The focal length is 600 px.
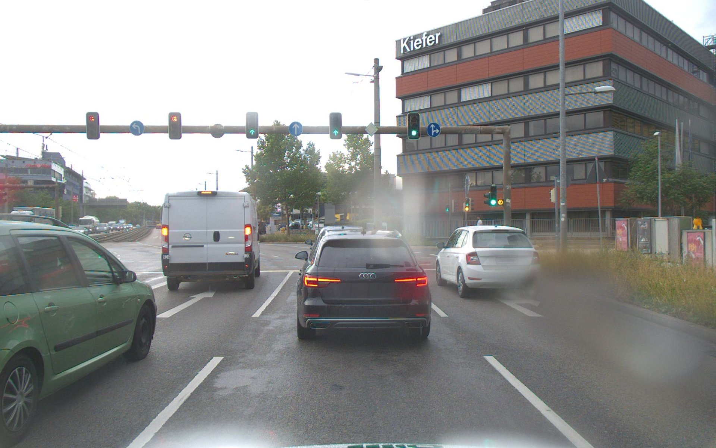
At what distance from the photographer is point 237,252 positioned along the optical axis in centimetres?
1366

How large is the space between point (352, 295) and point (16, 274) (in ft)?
13.0

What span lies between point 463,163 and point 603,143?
13647 millimetres

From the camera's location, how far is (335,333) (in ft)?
23.8

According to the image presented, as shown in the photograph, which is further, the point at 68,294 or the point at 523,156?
the point at 523,156

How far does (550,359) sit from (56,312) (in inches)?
200

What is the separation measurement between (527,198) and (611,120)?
30.8ft

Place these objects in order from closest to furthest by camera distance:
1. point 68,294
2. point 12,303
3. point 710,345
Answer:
point 12,303, point 68,294, point 710,345

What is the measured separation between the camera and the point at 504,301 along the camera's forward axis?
1181 cm

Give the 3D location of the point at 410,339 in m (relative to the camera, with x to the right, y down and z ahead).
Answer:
(0.60, 1.48, 7.85)

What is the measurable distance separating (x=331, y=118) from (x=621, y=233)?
12.2 m

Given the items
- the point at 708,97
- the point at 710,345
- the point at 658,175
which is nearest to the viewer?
the point at 710,345

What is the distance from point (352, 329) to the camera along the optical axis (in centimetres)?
726

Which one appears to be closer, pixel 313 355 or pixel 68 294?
pixel 68 294

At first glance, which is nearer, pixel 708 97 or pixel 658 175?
pixel 658 175

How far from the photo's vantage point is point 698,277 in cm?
1114

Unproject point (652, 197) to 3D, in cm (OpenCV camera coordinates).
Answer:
(2170, -163, 4520)

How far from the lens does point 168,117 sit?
2448cm

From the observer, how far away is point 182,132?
24.5 metres

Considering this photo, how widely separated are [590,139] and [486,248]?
41731mm

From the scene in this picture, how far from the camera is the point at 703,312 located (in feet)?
29.6

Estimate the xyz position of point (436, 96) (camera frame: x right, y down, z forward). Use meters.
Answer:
(7.45, -12.04, 61.68)

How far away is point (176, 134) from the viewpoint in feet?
80.5
